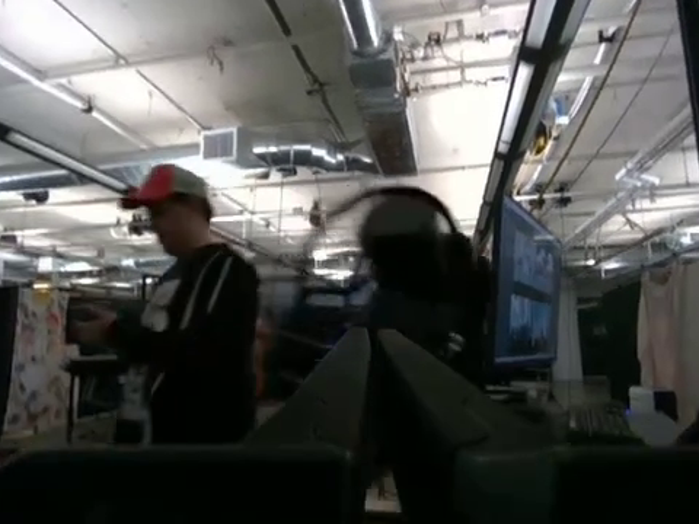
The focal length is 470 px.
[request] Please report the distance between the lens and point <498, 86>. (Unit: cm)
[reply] 306.4 cm.
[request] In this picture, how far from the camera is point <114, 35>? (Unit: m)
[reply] 2.667 m.
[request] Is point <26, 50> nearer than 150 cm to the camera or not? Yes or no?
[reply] No.
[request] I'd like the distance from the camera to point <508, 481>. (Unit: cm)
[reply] 4.5 cm.
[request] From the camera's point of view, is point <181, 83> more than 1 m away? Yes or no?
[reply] Yes.
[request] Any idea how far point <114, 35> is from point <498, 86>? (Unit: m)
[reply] 2.361 m.
